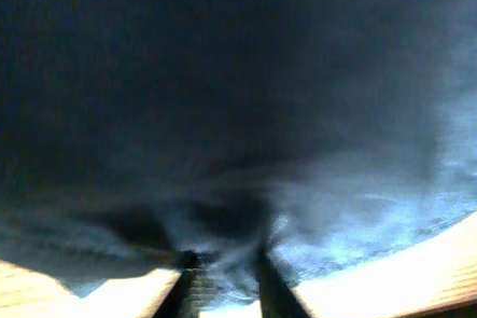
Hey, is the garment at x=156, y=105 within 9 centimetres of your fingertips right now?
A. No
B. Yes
B
